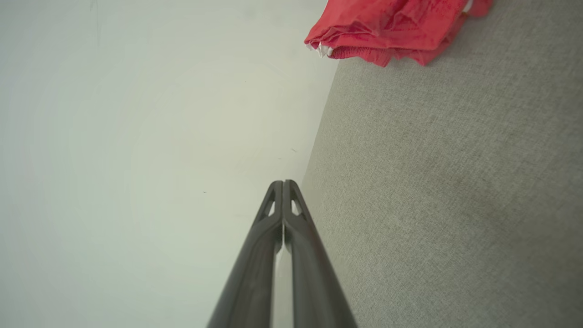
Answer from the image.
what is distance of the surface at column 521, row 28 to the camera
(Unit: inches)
Somewhere near 5.0 inches.

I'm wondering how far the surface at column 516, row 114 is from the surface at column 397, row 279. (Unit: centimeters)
Close to 14.8 centimeters.

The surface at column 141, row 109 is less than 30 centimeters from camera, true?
No

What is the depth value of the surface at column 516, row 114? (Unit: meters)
It's 0.127 meters away.

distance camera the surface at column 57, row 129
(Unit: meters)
Looks like 0.470 meters.

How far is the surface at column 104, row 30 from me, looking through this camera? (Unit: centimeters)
42.3 centimeters from the camera.

